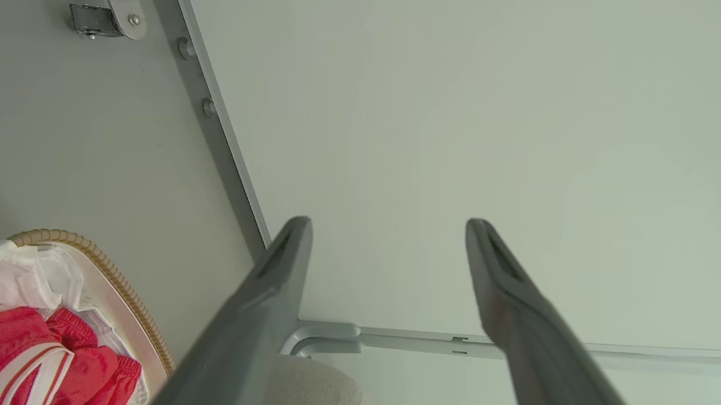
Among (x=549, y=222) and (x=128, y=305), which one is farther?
(x=549, y=222)

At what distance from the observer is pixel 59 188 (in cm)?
48.7

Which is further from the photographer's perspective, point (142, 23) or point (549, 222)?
point (549, 222)

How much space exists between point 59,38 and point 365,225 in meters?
0.55

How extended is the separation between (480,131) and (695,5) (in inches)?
11.84

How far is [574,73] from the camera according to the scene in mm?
505

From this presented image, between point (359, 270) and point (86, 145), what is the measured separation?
540 millimetres

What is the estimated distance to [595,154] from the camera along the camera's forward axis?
557mm

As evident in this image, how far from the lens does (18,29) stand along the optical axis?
1.438ft

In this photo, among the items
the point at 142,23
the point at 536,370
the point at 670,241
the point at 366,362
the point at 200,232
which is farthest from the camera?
the point at 366,362

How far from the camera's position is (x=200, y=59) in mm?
647

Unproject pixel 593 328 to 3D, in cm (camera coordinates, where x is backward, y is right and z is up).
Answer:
(-74.6, 48.2, -26.0)

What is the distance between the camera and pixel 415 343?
945 mm

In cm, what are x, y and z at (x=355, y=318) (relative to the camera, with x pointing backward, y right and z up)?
(-93.9, -0.8, -28.7)

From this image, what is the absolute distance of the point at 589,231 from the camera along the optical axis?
631 mm

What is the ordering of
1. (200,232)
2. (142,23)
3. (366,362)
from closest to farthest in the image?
(142,23), (200,232), (366,362)

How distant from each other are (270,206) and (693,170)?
2.393ft

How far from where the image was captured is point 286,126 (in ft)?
2.23

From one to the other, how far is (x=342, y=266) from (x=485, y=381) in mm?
509

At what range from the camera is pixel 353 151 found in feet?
2.22

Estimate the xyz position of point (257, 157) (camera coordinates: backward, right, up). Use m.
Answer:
(-0.731, -0.190, 0.087)

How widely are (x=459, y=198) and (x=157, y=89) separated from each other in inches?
21.65

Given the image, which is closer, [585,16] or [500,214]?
[585,16]
